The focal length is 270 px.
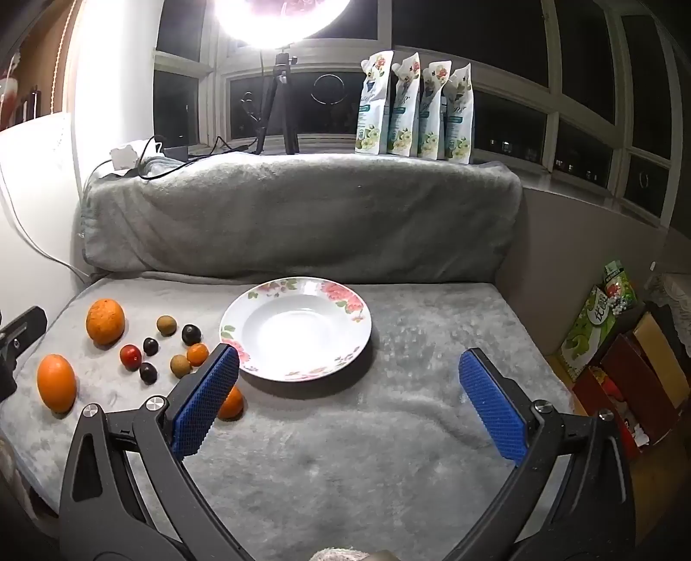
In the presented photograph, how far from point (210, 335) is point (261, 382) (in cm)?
10.9

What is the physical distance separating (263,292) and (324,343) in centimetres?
11.7

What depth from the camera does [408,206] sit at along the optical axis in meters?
0.369

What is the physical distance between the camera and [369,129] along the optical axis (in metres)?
0.474

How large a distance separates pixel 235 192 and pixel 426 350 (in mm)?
330

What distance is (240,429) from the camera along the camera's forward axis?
204 millimetres

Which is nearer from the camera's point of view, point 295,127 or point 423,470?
point 423,470

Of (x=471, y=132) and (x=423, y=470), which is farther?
(x=471, y=132)

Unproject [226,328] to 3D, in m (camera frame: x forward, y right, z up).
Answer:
(0.290, -0.144, -0.067)

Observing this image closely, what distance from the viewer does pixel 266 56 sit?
788 millimetres

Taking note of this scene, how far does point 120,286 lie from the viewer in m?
0.384

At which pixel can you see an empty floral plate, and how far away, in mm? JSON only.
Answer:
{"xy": [298, 297], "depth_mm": 365}

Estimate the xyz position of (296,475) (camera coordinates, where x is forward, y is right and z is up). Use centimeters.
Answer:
(17.0, -4.2, -16.8)

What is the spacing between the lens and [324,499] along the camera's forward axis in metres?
0.153

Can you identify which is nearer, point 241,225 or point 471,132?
point 241,225

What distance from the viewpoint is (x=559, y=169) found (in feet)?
3.357

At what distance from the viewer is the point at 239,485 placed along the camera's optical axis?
15.4cm

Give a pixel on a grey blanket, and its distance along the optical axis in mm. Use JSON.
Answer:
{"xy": [388, 431], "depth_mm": 210}

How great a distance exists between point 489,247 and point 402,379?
268 mm
